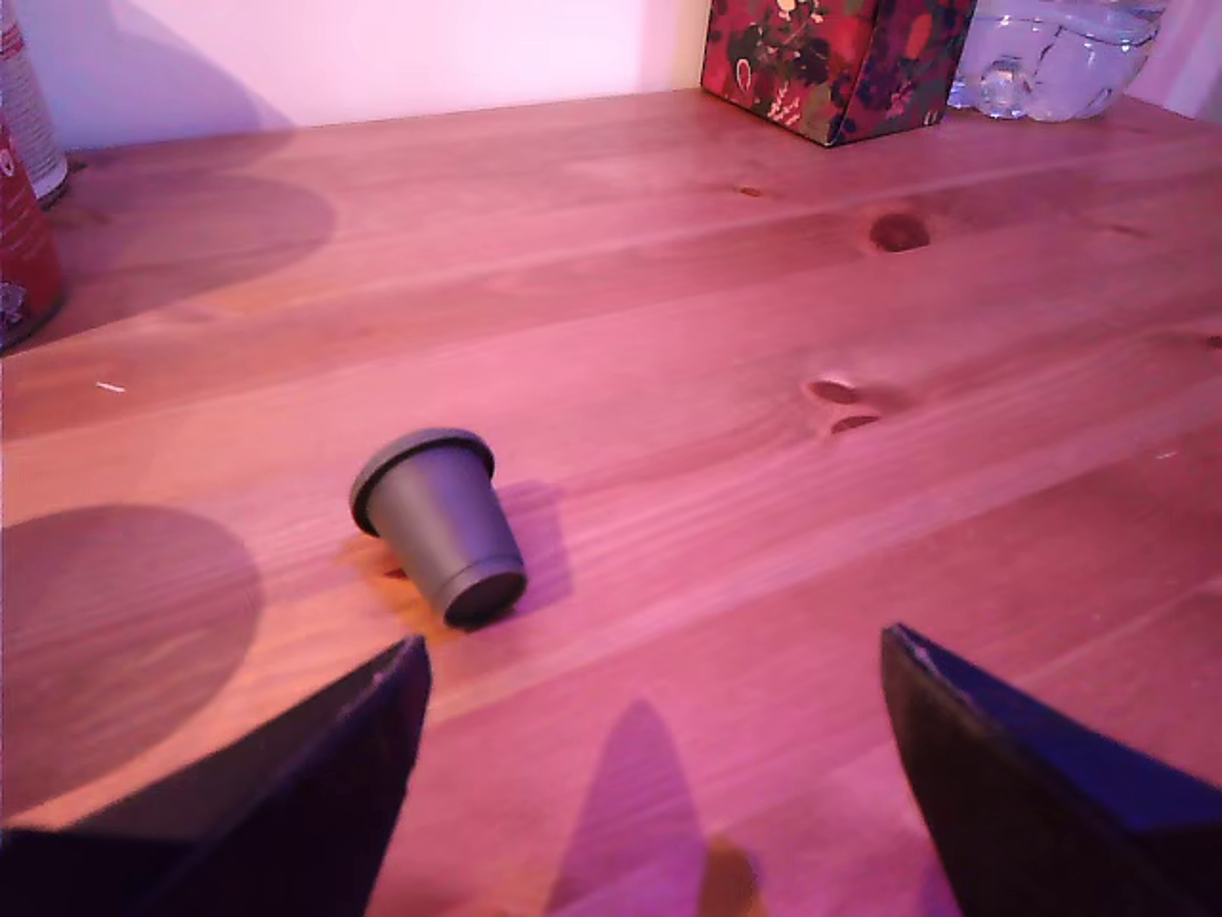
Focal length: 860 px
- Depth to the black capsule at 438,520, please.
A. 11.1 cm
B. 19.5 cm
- B.
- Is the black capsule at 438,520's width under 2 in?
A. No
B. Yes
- B.
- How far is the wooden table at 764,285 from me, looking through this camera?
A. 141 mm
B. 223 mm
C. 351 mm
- C.
